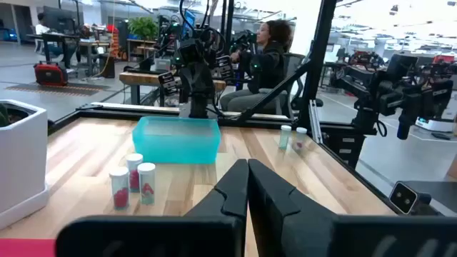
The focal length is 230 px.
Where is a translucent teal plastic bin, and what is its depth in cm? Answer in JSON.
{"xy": [173, 139], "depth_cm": 48.4}
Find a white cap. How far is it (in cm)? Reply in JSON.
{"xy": [146, 167], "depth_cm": 36.0}
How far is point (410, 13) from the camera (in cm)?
381.0
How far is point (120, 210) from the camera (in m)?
0.349
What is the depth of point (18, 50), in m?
4.560
